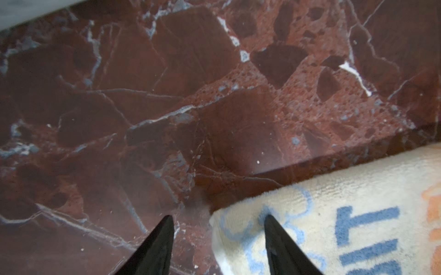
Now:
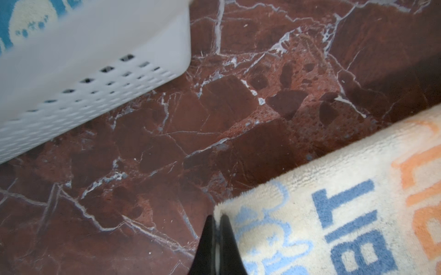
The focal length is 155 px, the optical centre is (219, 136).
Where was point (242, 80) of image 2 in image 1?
[219, 17]
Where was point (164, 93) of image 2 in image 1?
[92, 22]
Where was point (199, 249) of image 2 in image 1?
on the gripper
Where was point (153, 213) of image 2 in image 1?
[83, 201]
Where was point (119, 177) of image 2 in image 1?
[25, 151]
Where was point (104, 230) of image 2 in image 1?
[10, 223]
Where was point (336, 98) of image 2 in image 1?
[342, 65]
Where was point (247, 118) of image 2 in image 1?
[222, 79]
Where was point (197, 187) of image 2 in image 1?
[146, 170]
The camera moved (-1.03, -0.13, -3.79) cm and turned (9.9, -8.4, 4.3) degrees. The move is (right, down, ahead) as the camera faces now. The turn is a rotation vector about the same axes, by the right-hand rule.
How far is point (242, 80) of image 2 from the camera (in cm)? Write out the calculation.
Same point in image 1: (219, 17)
Lens distortion: small, but non-square pixels can throw off triangulation
Depth by eye: about 13.5 cm
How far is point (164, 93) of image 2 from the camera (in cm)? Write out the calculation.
Same point in image 1: (92, 22)
Lens distortion: small, but non-square pixels can throw off triangulation
Depth by eye: about 14.3 cm
